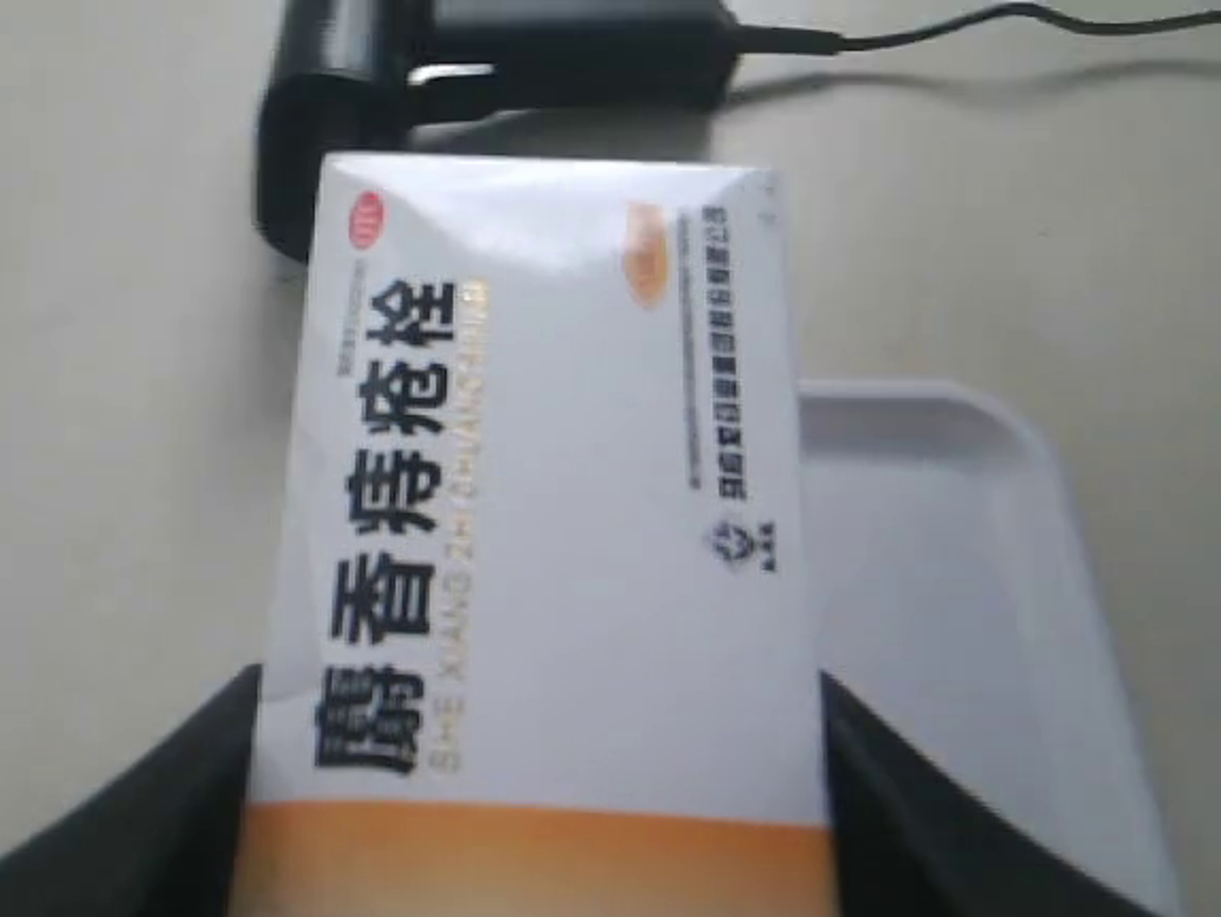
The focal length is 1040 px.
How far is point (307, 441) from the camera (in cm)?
10.5
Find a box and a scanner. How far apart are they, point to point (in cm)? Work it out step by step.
Box: pixel (543, 492), depth ≈ 10.4 cm
Scanner: pixel (496, 64), depth ≈ 32.7 cm
Offset in the image plane ≈ 12.8 cm
Depth offset = 32.7 − 10.4 = 22.3 cm
Distance = √(offset in the image plane² + depth offset²) = √(12.8² + 22.3²) = 25.7 cm
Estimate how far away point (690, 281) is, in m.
0.113
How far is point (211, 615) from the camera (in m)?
0.259
